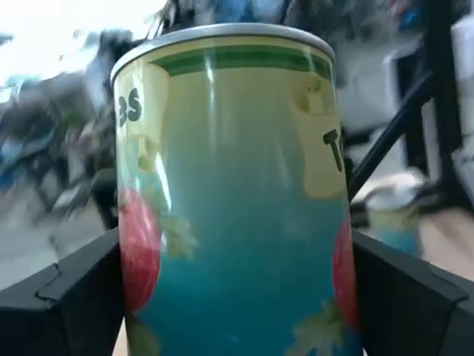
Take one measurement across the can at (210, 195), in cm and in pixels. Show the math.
Physical size ≈ 5.9 cm
Edges: (118, 203), (346, 184)
Size in pixels = √((346 − 118)² + (203 − 184)²) = 229 px
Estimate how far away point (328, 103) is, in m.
0.08
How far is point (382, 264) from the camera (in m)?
0.08
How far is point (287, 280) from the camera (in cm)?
7.0
